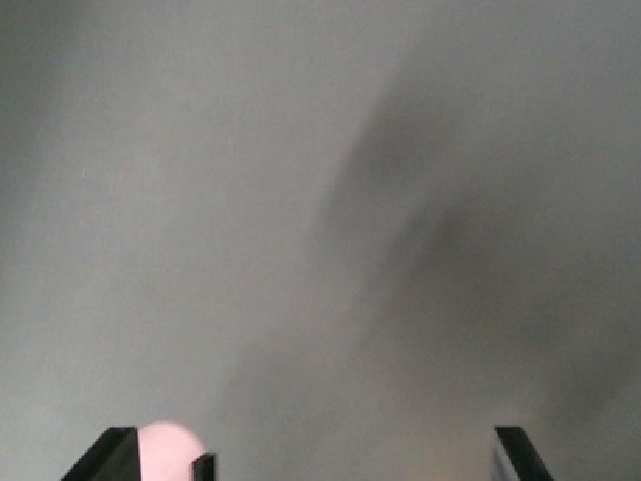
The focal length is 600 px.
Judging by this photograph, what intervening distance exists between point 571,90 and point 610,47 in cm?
4.9

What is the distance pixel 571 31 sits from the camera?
52.1 cm

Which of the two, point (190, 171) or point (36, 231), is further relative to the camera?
point (36, 231)

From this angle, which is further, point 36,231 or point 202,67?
point 36,231

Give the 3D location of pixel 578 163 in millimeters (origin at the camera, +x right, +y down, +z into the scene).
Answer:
(254, -76, 581)

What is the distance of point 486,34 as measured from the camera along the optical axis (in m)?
0.528

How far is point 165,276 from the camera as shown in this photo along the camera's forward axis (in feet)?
2.264

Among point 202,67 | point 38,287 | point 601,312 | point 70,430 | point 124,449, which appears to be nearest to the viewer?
point 124,449

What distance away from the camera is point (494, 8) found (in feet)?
1.694

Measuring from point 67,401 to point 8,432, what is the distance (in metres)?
0.123

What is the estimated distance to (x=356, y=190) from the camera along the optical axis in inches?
24.34

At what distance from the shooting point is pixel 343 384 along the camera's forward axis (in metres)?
0.754

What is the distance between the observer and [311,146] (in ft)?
1.962

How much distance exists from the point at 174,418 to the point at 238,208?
340 mm

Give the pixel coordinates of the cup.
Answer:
(162, 472)

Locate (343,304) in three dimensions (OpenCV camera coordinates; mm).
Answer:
(27, 74, 691)

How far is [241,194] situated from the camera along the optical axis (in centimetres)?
63.0

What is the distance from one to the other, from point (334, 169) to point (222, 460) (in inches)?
18.63
